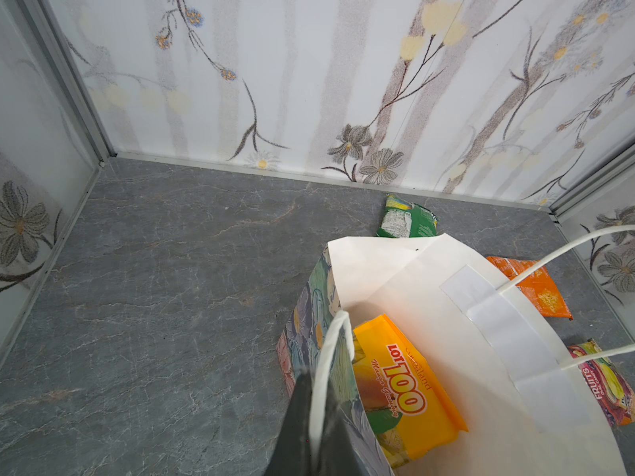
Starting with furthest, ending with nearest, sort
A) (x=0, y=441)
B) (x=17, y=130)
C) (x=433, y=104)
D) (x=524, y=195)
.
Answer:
1. (x=524, y=195)
2. (x=433, y=104)
3. (x=17, y=130)
4. (x=0, y=441)

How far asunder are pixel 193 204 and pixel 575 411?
54.4 cm

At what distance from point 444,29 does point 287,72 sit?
0.269 m

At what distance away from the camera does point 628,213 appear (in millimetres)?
668

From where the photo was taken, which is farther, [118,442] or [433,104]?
[433,104]

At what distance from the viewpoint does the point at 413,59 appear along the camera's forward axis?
0.470m

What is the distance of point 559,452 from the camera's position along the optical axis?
0.616 feet

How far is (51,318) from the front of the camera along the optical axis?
13.91 inches

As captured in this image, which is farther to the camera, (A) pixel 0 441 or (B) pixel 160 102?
(B) pixel 160 102

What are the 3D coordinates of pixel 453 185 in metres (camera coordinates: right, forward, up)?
(0.367, 0.716, 0.133)

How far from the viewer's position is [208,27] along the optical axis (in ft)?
1.317

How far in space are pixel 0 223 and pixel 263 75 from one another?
0.425 metres

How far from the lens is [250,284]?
44.3 cm

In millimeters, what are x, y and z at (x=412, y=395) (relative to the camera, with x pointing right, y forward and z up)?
(102, 286, -157)

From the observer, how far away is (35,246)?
405mm

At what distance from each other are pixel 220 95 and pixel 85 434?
1.625 feet

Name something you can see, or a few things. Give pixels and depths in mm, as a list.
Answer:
- yellow packet (401, 392): 290 mm

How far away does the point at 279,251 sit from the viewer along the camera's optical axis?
1.605ft
